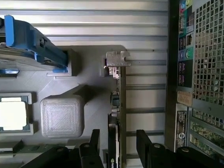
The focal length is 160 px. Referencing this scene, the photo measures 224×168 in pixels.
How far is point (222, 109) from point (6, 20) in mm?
187

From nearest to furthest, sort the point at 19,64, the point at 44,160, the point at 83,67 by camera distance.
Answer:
1. the point at 44,160
2. the point at 19,64
3. the point at 83,67

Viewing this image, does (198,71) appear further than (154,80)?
No

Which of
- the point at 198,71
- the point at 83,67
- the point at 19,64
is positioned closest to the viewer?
the point at 19,64

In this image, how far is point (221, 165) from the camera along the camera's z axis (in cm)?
8.7

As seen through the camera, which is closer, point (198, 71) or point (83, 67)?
point (198, 71)

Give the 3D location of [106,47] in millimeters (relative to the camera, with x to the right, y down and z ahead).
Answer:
(-9, -58, 242)

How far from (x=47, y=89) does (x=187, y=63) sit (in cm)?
20.7

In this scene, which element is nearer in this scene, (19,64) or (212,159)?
(212,159)

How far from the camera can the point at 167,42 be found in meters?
0.252

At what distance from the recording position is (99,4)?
24.3cm

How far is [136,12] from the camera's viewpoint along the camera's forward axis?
247 millimetres

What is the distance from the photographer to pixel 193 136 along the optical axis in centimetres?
22.6

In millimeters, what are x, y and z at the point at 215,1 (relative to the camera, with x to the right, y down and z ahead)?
(106, -85, 162)

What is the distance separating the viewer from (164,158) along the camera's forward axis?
0.302 ft

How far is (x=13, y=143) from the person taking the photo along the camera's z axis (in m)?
0.229

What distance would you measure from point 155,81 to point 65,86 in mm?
144

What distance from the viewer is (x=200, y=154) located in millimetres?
99

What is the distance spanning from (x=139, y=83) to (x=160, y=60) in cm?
5.1

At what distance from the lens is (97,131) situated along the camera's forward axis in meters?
0.139

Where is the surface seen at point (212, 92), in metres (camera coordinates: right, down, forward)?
(0.106, 0.009, 0.164)

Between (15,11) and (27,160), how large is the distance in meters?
0.235

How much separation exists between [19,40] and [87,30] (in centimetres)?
17.3
